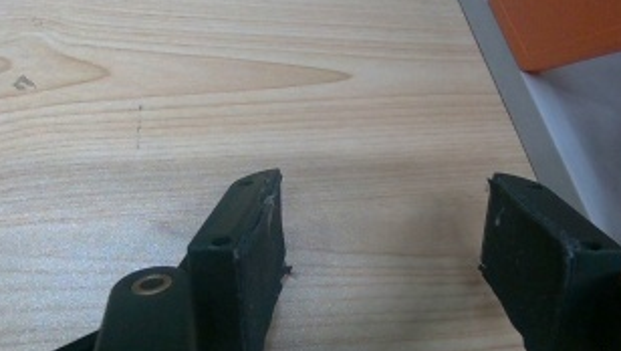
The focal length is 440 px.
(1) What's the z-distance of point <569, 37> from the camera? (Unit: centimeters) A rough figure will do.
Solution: 12 cm.
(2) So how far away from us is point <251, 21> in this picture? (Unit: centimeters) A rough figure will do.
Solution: 15 cm.
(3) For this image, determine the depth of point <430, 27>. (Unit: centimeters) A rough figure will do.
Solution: 16 cm.
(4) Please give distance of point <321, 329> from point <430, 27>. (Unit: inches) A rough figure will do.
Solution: 5 in.
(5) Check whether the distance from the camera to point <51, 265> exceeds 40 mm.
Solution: Yes.
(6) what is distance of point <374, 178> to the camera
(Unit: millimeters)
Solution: 124 mm.
